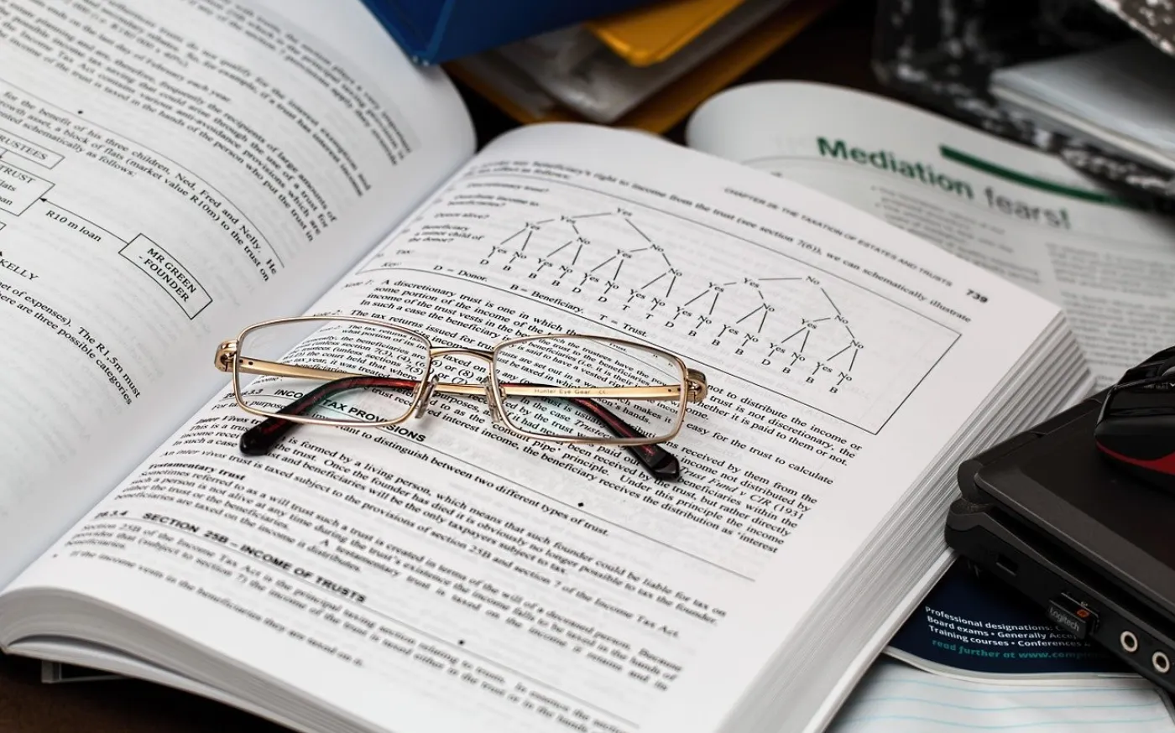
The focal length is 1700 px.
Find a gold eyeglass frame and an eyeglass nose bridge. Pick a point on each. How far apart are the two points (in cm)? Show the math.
Gold eyeglass frame: at (472, 390), depth ≈ 45.9 cm
Eyeglass nose bridge: at (485, 382), depth ≈ 46.4 cm
Offset in the image plane ≈ 0.4 cm
Depth offset = 46.4 − 45.9 = 0.5 cm
Total distance = √(offset in the image plane² + depth offset²) = √(0.4² + 0.5²) = 0.6 cm
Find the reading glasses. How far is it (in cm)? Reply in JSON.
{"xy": [511, 383], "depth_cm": 46.3}
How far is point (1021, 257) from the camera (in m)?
0.593
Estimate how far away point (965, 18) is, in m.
0.682
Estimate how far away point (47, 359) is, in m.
0.456
